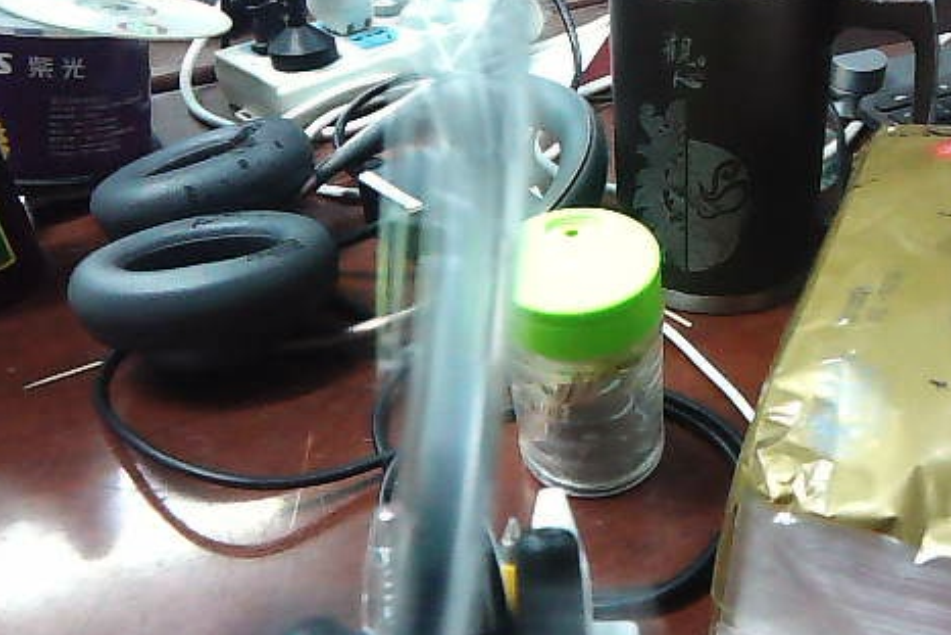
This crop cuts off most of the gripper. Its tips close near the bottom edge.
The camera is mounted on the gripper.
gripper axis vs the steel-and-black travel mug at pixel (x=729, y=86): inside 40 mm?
No.
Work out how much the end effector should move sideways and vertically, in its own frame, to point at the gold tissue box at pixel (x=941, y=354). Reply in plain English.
Aligning the claw with the gold tissue box at pixel (x=941, y=354) in the gripper's frame takes 94 mm to the right and 39 mm down.
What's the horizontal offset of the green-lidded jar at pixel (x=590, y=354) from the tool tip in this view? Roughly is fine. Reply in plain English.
Lining my fingers up with the green-lidded jar at pixel (x=590, y=354) takes a sideways move of 24 mm to the right.
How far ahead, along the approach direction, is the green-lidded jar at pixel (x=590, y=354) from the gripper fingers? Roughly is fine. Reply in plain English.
The along-axis distance from the fingertips to the green-lidded jar at pixel (x=590, y=354) works out to 140 mm.
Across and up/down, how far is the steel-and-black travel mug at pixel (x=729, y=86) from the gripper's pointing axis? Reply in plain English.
The alignment correction needed for the steel-and-black travel mug at pixel (x=729, y=86) in the gripper frame is 74 mm to the right and 37 mm down.
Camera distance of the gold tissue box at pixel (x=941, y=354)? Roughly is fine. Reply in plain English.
Along the camera's viewing axis, the gold tissue box at pixel (x=941, y=354) is 195 mm out.
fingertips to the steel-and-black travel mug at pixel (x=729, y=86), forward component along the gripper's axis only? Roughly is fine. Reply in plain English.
Only counting the approach direction, the steel-and-black travel mug at pixel (x=729, y=86) is forward of the fingertip plane by 238 mm.
